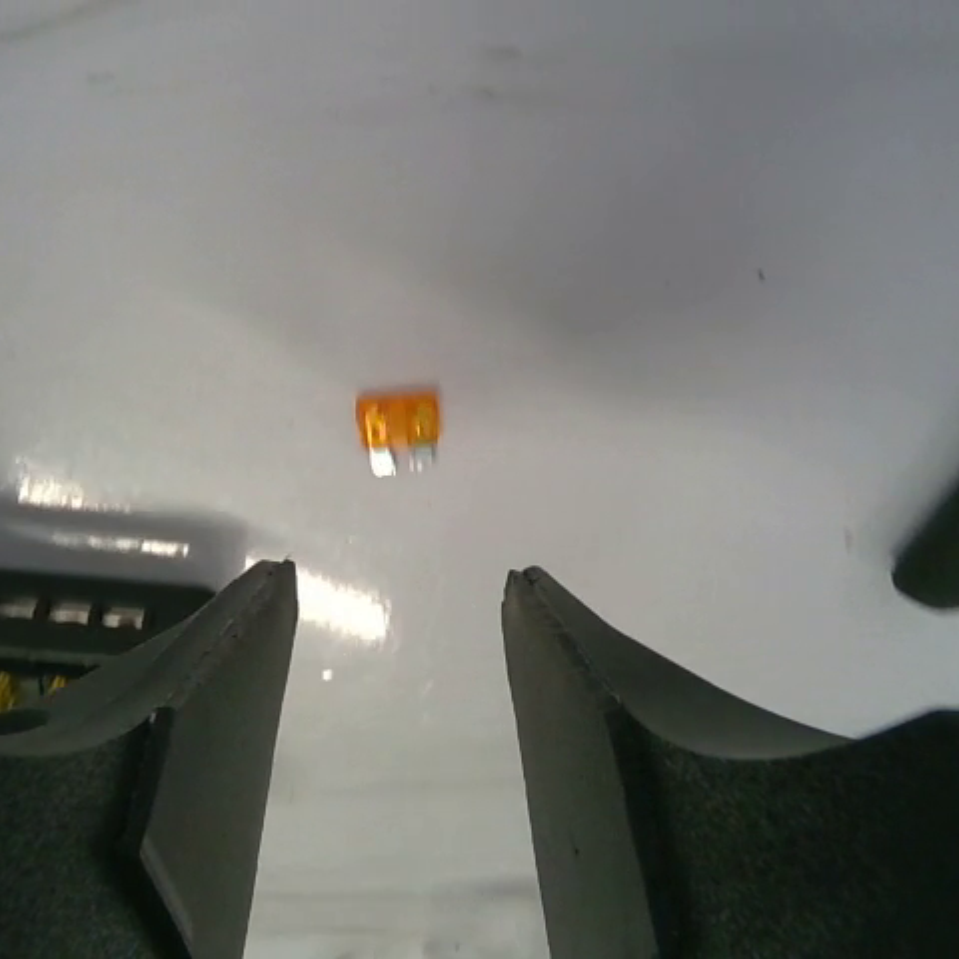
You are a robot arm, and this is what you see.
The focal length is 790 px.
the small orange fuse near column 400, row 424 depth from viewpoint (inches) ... 7.2
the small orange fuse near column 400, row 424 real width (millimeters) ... 18
